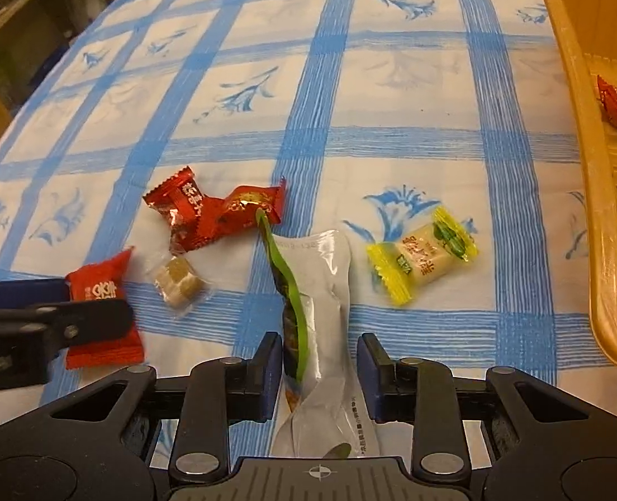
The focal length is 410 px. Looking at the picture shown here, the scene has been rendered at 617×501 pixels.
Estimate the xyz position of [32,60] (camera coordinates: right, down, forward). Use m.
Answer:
(-0.906, -0.614, 1.042)

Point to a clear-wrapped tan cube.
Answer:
(178, 284)

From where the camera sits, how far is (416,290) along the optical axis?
186 millimetres

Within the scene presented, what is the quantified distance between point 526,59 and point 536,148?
9.1 cm

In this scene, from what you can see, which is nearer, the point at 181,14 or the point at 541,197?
the point at 541,197

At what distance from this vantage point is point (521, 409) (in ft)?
0.22

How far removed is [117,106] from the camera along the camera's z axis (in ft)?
1.08

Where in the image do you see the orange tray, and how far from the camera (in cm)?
(583, 79), 14.4 cm

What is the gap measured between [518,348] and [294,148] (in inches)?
6.61

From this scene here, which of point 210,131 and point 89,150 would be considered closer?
point 210,131

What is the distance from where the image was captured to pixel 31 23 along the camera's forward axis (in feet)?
3.33

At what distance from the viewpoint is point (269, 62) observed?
30.3 centimetres

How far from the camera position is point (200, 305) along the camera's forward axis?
8.23 inches

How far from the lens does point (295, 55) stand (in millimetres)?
301

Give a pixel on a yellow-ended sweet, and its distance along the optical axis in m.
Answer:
[424,256], 0.182 m

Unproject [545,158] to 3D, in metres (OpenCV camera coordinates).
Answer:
(0.133, -0.051, 0.204)

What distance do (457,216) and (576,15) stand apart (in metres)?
0.19

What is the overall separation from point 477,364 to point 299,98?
0.20 metres

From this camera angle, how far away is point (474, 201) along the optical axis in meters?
0.20

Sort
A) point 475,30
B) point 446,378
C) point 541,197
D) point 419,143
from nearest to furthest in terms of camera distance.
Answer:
point 446,378 → point 541,197 → point 419,143 → point 475,30

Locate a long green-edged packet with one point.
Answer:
(320, 303)
